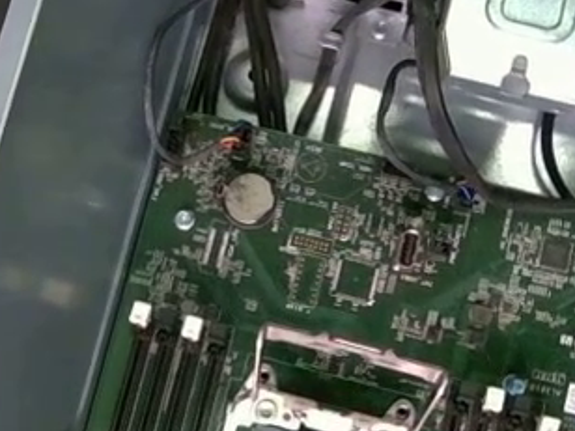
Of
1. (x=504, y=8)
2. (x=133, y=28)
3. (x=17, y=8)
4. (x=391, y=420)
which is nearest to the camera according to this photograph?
(x=17, y=8)

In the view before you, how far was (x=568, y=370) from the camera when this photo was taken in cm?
28.2

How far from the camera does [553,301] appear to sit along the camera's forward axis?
28.6cm

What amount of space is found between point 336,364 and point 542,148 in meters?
0.12

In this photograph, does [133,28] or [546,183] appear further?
[546,183]

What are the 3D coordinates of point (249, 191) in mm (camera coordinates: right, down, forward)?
(-15, -9, 295)

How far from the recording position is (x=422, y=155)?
1.005ft

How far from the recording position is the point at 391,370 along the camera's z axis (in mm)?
286

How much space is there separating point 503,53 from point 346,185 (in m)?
0.10

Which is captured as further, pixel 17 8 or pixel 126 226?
pixel 126 226

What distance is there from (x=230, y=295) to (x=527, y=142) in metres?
0.14

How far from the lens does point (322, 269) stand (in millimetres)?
293

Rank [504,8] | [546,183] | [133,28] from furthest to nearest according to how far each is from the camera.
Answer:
[546,183] → [133,28] → [504,8]

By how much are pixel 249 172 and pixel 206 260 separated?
0.04 metres

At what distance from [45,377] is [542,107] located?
0.18 m

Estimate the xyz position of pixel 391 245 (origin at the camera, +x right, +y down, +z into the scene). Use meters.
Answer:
(0.041, 0.012, 0.293)

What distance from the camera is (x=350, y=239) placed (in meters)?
0.29

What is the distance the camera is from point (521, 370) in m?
0.28

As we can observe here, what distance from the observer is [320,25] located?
1.061 feet

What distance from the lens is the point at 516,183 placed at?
305 mm

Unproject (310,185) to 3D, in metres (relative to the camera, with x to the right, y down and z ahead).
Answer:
(0.010, -0.012, 0.298)

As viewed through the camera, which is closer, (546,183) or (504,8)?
(504,8)

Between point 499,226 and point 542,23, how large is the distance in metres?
0.10
